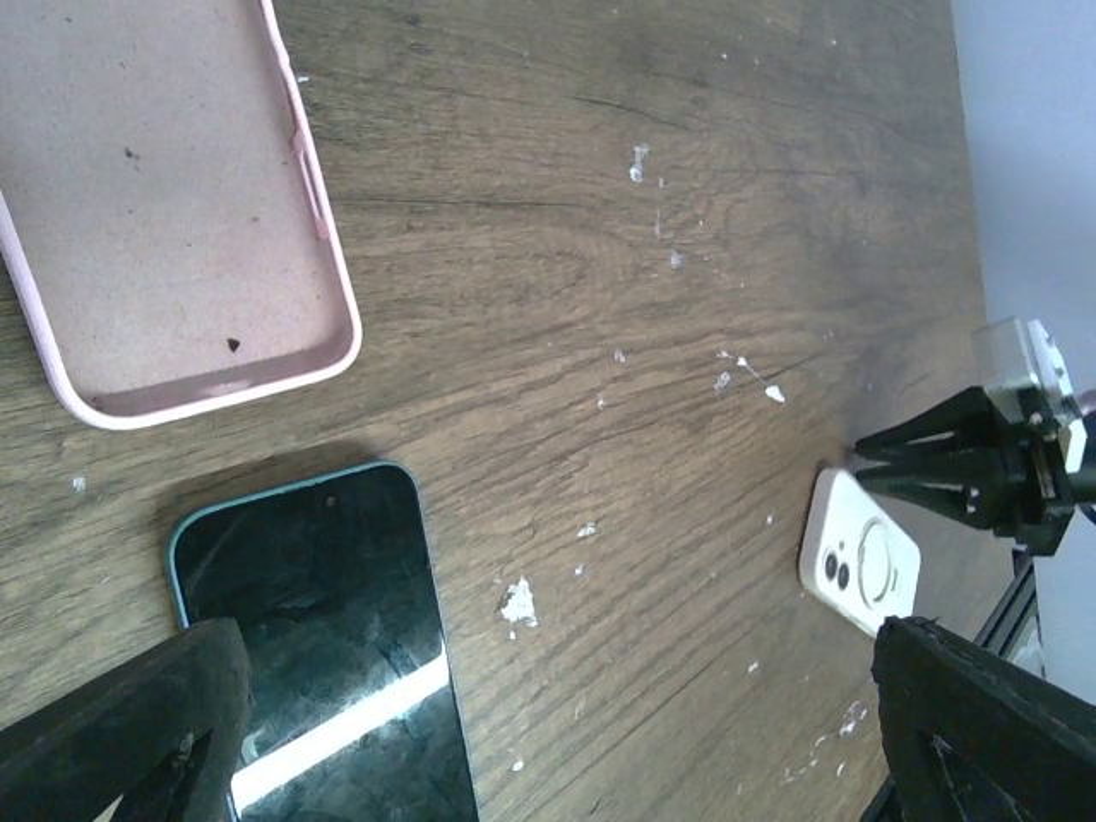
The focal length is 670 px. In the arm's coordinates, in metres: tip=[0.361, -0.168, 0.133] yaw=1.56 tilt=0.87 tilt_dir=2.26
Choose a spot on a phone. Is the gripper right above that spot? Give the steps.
Phone: at (317, 564)
Where the gripper would land: (273, 573)
Gap right in the picture: about 0.012 m
Gap up in the picture: about 0.001 m
Picture right, in the arm's axes = (cos(yaw), sin(yaw)) = (cos(1.56), sin(1.56)) = (0.011, 1.000)
Picture up, in the arm's axes = (-sin(yaw), cos(yaw)) = (-1.000, 0.011)
Move = gap right * picture right + gap up * picture up = 0.012 * (0.011, 1.000) + 0.001 * (-1.000, 0.011) = (-0.001, 0.012) m
New position = tip + move = (0.361, -0.168) + (-0.001, 0.012) = (0.360, -0.156) m
Distance to move = sqrt((-0.001)^2 + 0.012^2) = 0.012 m
Lined up (within 0.02 m)? 0.012 < 0.02, so yes
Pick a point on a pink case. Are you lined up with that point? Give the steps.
Pink case: at (173, 256)
Where the gripper would land: (273, 573)
Gap right in the picture: about -0.026 m
Gap up in the picture: about 0.083 m
Picture right, in the arm's axes = (cos(yaw), sin(yaw)) = (cos(1.56), sin(1.56)) = (0.011, 1.000)
Picture up, in the arm's axes = (-sin(yaw), cos(yaw)) = (-1.000, 0.011)
Move = gap right * picture right + gap up * picture up = -0.026 * (0.011, 1.000) + 0.083 * (-1.000, 0.011) = (-0.083, -0.025) m
New position = tip + move = (0.361, -0.168) + (-0.083, -0.025) = (0.278, -0.193) m
Distance to move = sqrt((-0.083)^2 + (-0.025)^2) = 0.087 m
Lined up (within 0.02 m)? 0.087 >= 0.02, so no
